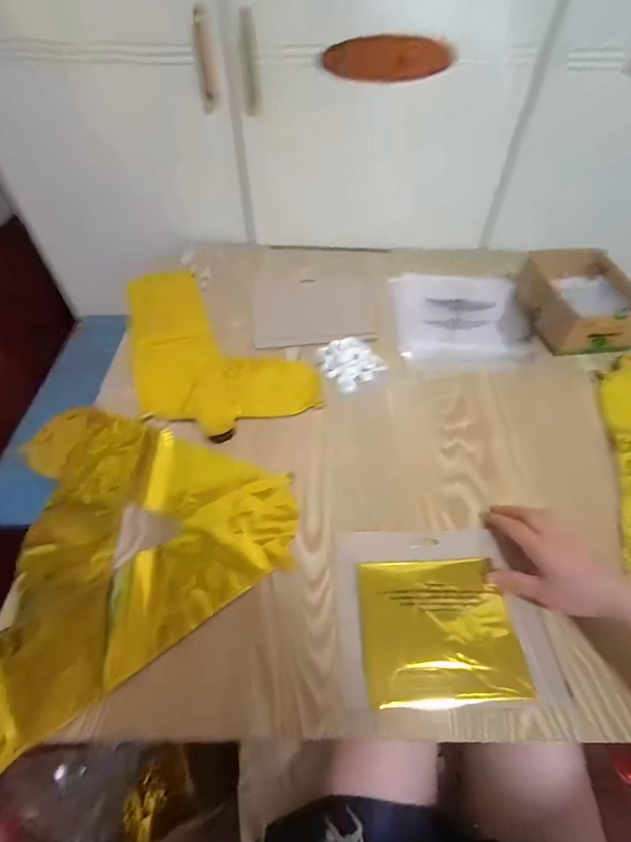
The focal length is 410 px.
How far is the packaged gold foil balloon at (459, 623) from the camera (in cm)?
39.2
